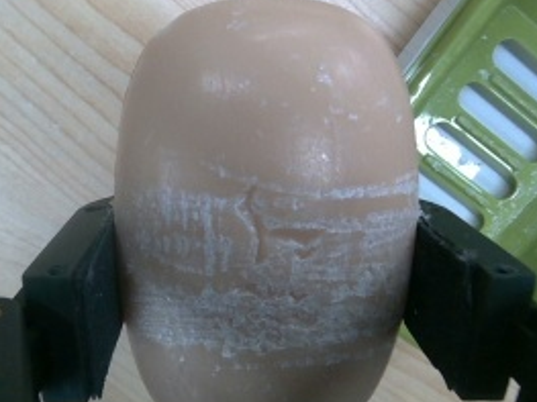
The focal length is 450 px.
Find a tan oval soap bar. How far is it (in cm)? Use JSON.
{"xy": [266, 178], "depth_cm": 6.8}
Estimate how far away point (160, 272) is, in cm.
7.6
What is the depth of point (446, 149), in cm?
16.5
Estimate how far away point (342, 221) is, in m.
0.07
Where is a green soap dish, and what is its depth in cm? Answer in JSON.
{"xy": [533, 58], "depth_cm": 15.5}
